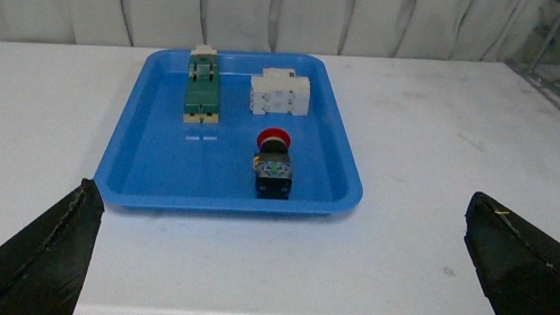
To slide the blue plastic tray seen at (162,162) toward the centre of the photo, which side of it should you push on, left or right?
left

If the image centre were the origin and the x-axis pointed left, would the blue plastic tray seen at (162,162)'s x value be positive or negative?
positive

